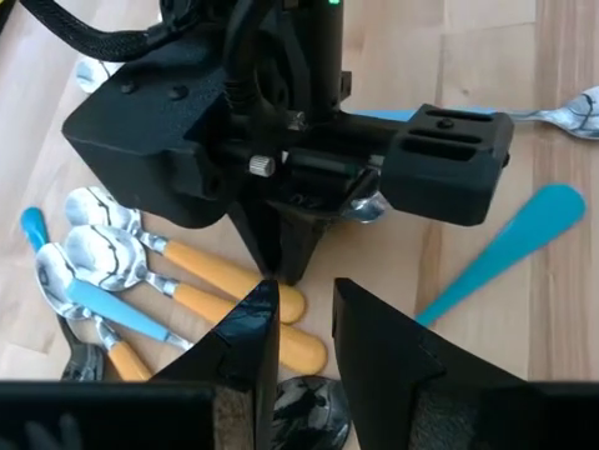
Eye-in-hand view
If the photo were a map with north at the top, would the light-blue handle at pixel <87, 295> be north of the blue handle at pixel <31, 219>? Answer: No
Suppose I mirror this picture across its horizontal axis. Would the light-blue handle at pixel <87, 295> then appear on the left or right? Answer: Left
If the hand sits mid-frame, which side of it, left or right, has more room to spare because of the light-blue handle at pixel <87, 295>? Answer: Right
